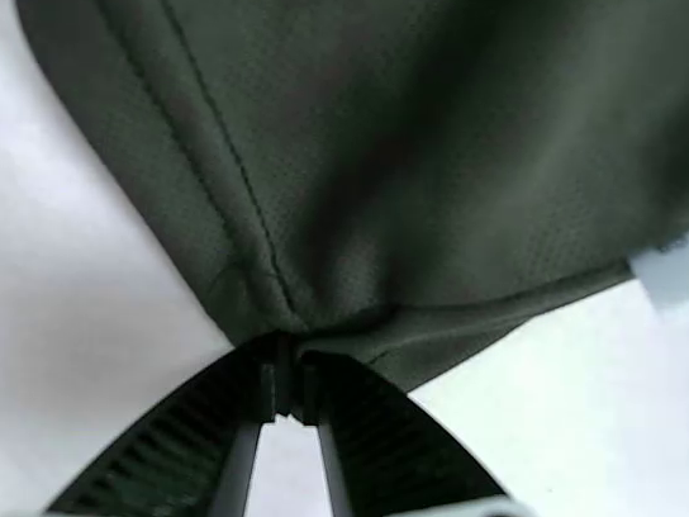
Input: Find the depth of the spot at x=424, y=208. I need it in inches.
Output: 4.1 inches
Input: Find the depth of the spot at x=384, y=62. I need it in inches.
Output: 3.8 inches
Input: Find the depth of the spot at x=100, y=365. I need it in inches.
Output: 4.6 inches
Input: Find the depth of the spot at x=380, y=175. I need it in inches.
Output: 4.1 inches
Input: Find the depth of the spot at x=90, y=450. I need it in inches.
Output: 5.0 inches
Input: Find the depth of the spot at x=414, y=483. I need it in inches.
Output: 3.3 inches
